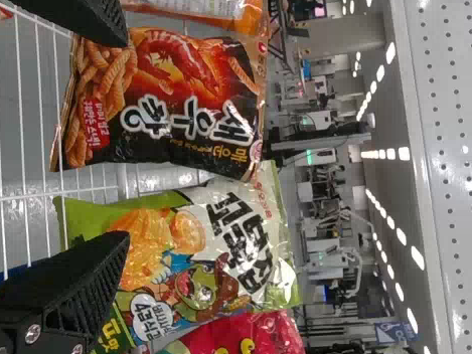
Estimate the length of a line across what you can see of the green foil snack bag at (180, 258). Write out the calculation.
True size ≈ 13.4 cm
Edge pixels: (166, 193), (195, 324)
Size in pixels = √((195 − 166)² + (324 − 193)²) = 134 px
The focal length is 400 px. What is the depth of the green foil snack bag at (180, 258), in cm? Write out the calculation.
Distance = focal length × true size ÷ size in pixels = 400 × 13.4 ÷ 134 = 40.0 cm
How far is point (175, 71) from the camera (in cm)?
40.1
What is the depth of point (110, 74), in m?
0.396
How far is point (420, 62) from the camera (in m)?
0.438
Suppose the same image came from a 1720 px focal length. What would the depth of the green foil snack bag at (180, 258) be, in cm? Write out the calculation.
Distance = focal length × true size ÷ size in pixels = 1720 × 13.4 ÷ 134 = 172.0 cm
